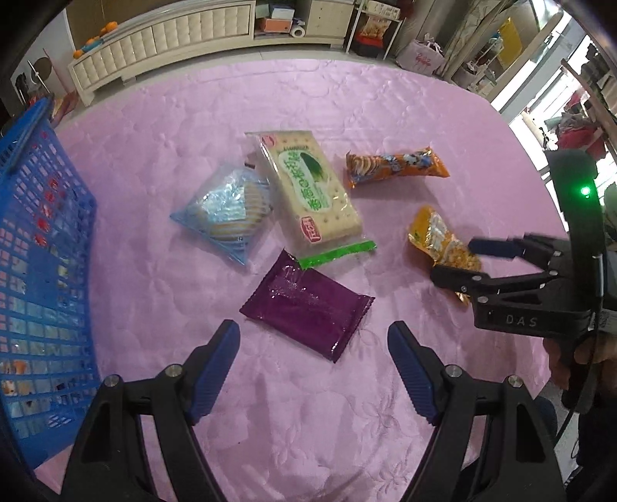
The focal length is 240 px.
Operator: The purple packet at (305,309) is how far from the camera (centimetres)?
Robot: 15.3
Operator: What's farther from the viewpoint: the pink quilted cloth at (216,128) or the green strip at (336,253)?
Robot: pink quilted cloth
Operator: What distance separates the cracker pack at (312,193) from the camera (centimetres)?
Robot: 16.9
Operator: Compute the depth of the spot at (253,301) in camera coordinates. I need it in centimetres.
Robot: 15.2
Operator: Checking: how far is the pouch at (436,239) from my camera right now (centimetres)?
Robot: 19.3
